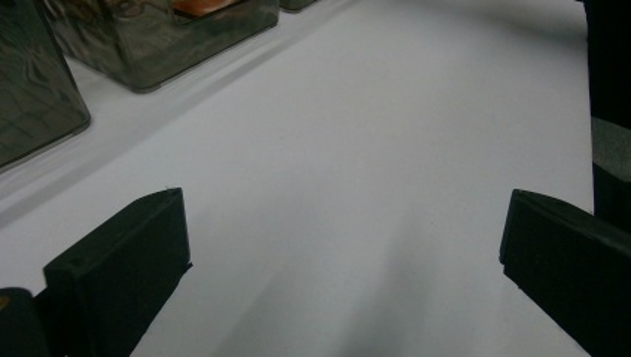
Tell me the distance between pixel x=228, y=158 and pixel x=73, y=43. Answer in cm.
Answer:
13.6
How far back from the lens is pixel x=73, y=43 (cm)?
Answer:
20.6
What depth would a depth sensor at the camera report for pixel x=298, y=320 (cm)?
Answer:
12.3
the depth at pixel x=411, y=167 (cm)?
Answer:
18.6
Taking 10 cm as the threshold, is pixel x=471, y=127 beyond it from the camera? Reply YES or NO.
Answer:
YES
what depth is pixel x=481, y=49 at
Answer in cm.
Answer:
30.2
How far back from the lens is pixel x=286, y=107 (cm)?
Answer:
21.0
